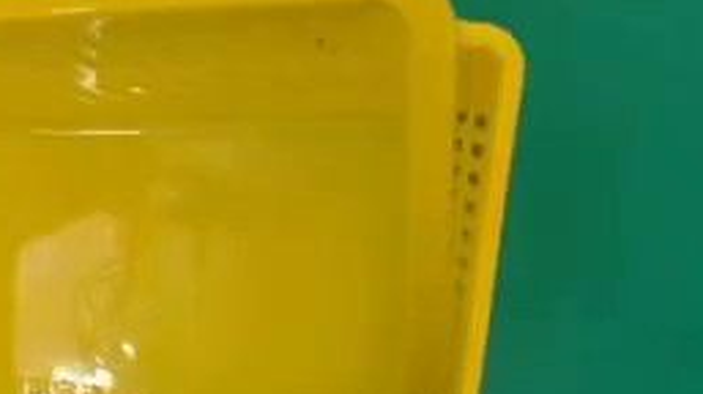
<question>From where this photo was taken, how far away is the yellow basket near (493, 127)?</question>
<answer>19.1 centimetres.</answer>
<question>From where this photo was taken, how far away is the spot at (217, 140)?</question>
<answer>18.1 centimetres.</answer>
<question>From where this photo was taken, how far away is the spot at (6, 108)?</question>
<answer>17.0 centimetres.</answer>
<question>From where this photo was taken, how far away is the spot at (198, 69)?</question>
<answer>13.2 centimetres.</answer>
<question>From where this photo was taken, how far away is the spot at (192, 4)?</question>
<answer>9.5 centimetres.</answer>
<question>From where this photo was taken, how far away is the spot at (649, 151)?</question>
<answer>25.3 centimetres.</answer>
